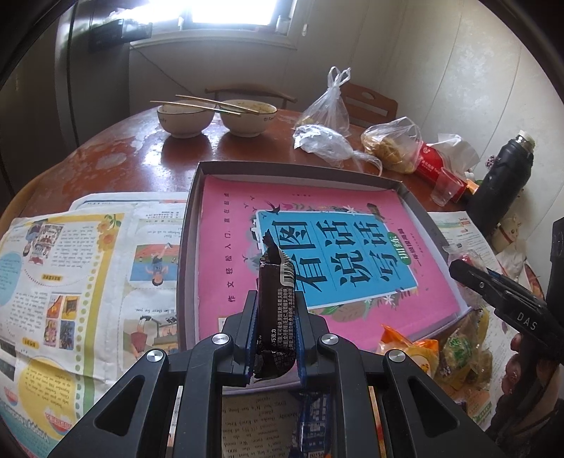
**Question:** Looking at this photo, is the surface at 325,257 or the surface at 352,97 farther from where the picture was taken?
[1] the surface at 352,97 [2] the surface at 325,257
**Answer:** 1

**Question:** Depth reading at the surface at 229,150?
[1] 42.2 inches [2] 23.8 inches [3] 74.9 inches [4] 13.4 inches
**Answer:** 4

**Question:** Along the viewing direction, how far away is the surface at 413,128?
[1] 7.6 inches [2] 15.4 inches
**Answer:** 2

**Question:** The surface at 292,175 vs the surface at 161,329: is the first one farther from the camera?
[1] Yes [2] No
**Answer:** 1

